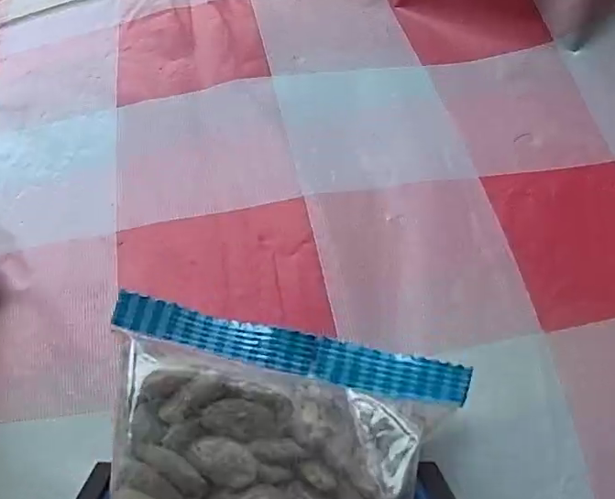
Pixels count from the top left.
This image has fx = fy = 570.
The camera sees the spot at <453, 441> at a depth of 12.9 centimetres.
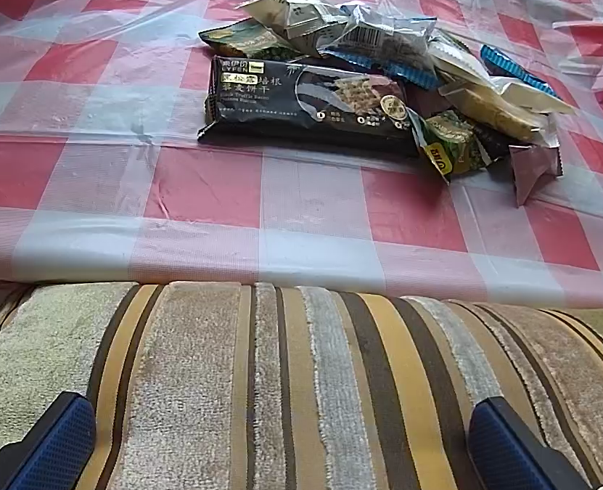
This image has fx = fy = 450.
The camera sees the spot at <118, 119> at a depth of 24.4 centimetres.
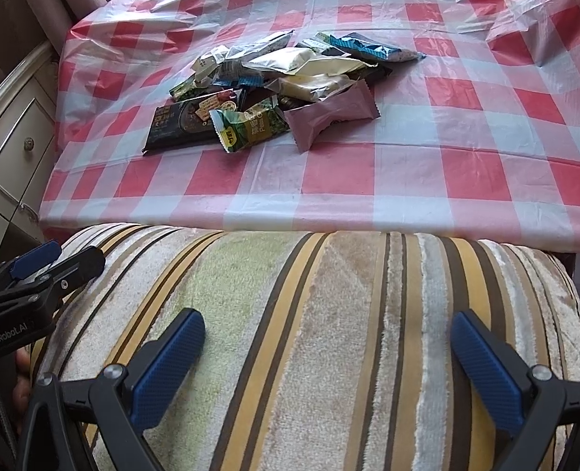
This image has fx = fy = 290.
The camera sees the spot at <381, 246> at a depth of 14.6 centimetres.
